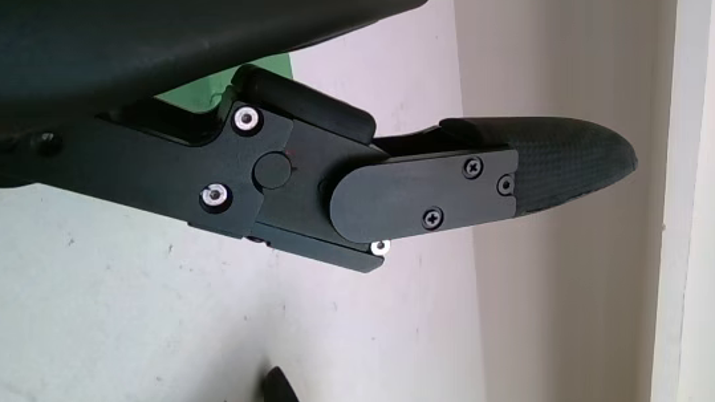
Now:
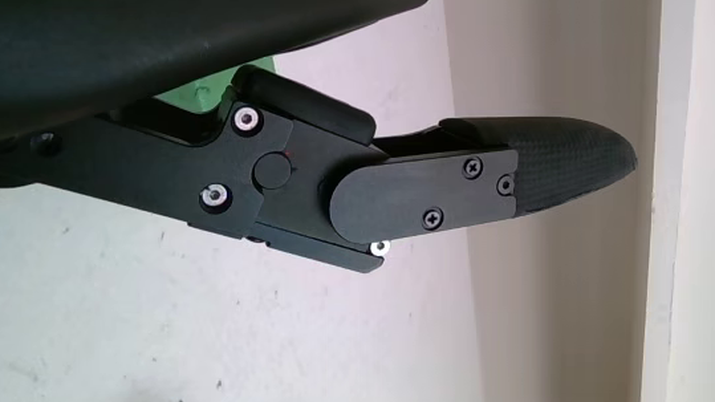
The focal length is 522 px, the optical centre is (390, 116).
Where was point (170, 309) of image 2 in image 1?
[176, 325]
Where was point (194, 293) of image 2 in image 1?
[201, 309]
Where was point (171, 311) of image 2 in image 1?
[177, 327]
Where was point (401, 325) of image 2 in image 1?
[407, 341]
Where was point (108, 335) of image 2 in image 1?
[111, 352]
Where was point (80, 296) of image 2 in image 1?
[83, 312]
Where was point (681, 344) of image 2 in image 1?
[691, 364]
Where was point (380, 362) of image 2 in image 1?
[386, 380]
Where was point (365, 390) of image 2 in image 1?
out of view
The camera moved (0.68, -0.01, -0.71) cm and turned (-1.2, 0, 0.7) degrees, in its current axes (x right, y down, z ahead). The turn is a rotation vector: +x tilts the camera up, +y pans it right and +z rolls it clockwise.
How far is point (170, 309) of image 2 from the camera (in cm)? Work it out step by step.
Match in image 1: (176, 325)
Lens distortion: small
Without the rotation = (176, 325) rotated by (1.2, 0, -0.7) degrees = (180, 315)
Parallax in x = 180 − 170 = 10 px
Pixels from centre = 180 − 390 = -210 px
Depth = (focal length × move right − pixels from centre × move ahead) ÷ parallax = (522 × 0.68 − (-210) × (-0.71)) ÷ 10 = (354.96 − 149.1) ÷ 10 = 205.86 ÷ 10 = 20.6 cm
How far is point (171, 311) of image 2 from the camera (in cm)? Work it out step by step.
Match in image 1: (177, 327)
Lens distortion: small
Without the rotation = (177, 327) rotated by (1.2, 0, -0.7) degrees = (181, 317)
Parallax in x = 181 − 171 = 10 px
Pixels from centre = 181 − 390 = -209 px
Depth = (focal length × move right − pixels from centre × move ahead) ÷ parallax = (522 × 0.68 − (-209) × (-0.71)) ÷ 10 = (354.96 − 148.39) ÷ 10 = 206.57 ÷ 10 = 20.7 cm
